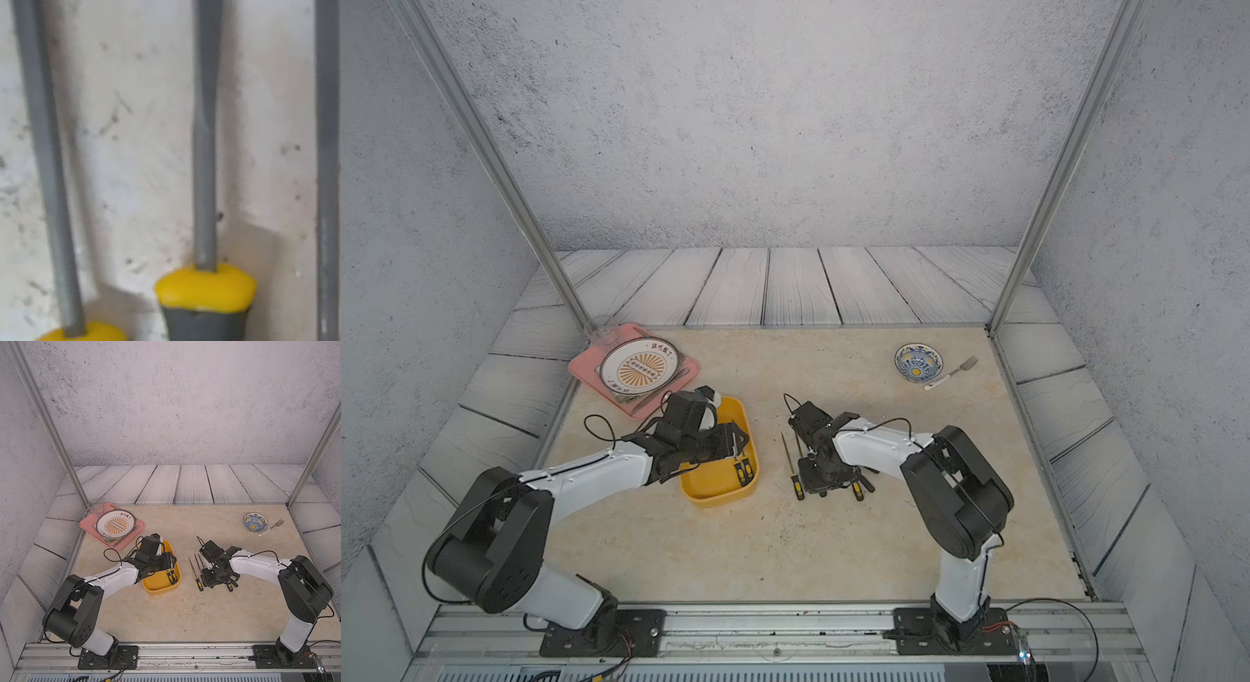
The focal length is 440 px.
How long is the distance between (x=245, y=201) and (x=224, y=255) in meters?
0.01

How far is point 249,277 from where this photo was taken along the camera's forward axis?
0.253 feet

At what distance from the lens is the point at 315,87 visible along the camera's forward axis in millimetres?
72

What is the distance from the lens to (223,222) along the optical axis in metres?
0.08

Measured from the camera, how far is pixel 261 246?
7.9cm

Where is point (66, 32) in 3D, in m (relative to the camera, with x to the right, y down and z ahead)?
(-0.015, -0.021, 0.088)

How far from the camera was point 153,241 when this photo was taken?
87mm

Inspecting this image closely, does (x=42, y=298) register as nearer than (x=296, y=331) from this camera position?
No

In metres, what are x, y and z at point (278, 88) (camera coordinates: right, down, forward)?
(0.018, -0.013, 0.074)

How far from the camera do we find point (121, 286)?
0.09 metres

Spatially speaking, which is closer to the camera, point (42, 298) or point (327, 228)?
point (327, 228)

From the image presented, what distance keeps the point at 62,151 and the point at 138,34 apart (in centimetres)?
2.4

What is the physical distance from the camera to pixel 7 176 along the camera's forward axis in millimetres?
97

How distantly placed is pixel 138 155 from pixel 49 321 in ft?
0.13

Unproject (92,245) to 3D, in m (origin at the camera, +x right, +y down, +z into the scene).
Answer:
(-0.014, 0.014, 0.093)

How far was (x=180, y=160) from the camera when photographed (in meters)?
0.08

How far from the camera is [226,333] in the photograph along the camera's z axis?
0.07 meters

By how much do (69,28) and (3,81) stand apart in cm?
1.6

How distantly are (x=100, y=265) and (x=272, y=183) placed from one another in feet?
0.12

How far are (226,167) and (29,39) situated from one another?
0.120ft
